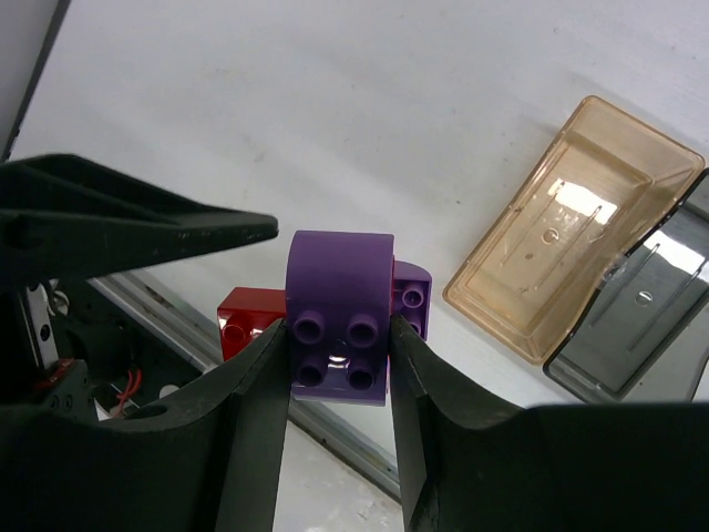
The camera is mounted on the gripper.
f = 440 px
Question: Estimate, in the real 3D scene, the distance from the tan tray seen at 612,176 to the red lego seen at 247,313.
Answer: 29.7 centimeters

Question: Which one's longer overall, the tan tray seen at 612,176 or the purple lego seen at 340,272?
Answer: the tan tray

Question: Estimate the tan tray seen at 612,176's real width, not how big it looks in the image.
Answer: 8.8 centimeters

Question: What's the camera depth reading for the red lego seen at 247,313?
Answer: 15.7 centimeters

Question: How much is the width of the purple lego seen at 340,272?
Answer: 3.0 centimeters

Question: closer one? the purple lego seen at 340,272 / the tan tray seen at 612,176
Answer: the purple lego

